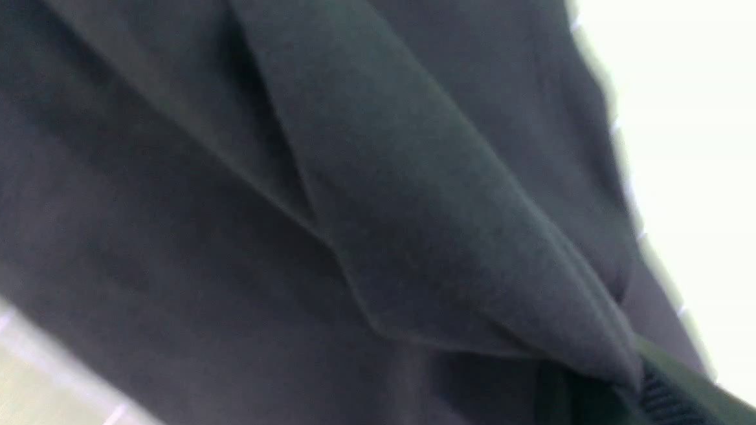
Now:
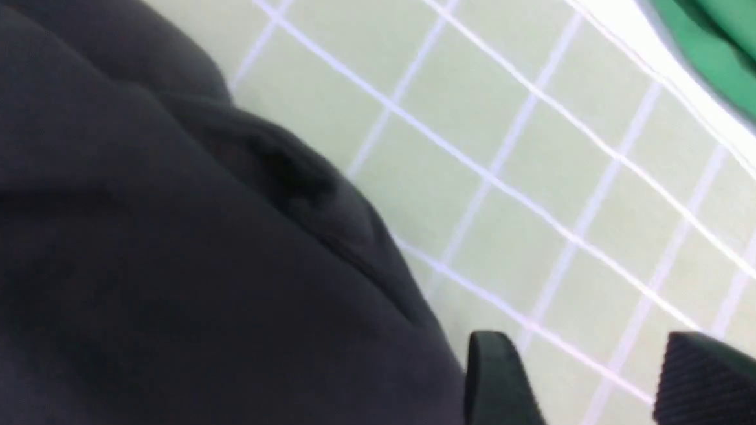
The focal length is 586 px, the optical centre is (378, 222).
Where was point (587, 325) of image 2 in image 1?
[713, 53]
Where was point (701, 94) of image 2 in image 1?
out of view
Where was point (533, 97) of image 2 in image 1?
out of view
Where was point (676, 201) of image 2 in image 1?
out of view
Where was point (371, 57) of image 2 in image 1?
out of view
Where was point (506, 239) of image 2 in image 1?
out of view
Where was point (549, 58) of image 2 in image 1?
out of view
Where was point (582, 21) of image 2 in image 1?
out of view
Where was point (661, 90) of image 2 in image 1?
out of view
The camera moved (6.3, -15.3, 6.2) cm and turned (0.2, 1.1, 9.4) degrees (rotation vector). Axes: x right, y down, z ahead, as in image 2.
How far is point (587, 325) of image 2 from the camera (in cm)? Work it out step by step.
Same point in image 1: (713, 53)
Lens distortion: small
Corrected for the turn = (713, 53) rotated by (-0.2, -1.1, -9.4) degrees = (666, 6)
Disparity in y = 6 − 325 = -319 px
Pixels from centre = 6 − 222 = -216 px
Depth = (focal length × move down − pixels from centre × move ahead) / disparity = (586 × (-15.3) − (-216) × 6.2) / (-319) = (-8965.8 − (-1339.2)) / (-319) = -7626.6 / (-319) = 23.9 cm
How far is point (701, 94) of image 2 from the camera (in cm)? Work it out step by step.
Same point in image 1: out of view, so can't triangulate
Depth by eye ≈ 26.1 cm
